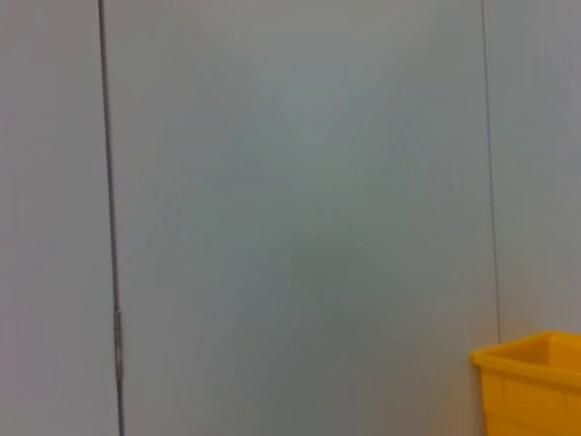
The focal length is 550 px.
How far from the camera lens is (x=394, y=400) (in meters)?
0.503

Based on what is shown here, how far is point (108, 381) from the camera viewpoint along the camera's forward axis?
1.197 feet

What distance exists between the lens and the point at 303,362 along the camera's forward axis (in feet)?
1.473

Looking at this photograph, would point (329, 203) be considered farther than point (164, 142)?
Yes

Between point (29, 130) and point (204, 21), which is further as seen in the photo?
point (204, 21)

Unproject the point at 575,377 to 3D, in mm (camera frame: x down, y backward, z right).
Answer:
(133, -474, 247)

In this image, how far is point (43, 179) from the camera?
34.6 centimetres

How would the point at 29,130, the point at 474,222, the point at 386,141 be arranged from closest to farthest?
the point at 29,130, the point at 386,141, the point at 474,222

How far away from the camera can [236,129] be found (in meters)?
0.420

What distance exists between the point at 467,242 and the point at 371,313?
0.477 ft

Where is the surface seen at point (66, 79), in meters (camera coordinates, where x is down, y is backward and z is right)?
(-0.090, -0.355, -0.138)

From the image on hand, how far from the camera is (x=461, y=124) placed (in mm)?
565

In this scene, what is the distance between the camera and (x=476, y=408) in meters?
0.565

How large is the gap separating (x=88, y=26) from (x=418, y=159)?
312 millimetres

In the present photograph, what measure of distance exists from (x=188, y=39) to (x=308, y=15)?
0.372ft

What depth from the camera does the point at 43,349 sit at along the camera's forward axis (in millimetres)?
344

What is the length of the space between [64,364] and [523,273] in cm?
48.5

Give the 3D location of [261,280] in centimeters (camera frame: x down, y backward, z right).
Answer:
(4.6, -42.9, -1.8)

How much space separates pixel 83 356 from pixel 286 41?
0.920ft

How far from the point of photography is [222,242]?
0.412 metres

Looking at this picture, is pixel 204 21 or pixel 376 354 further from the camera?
pixel 376 354

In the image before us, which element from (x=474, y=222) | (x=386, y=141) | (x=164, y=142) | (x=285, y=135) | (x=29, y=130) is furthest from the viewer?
(x=474, y=222)

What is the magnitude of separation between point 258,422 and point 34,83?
0.286m
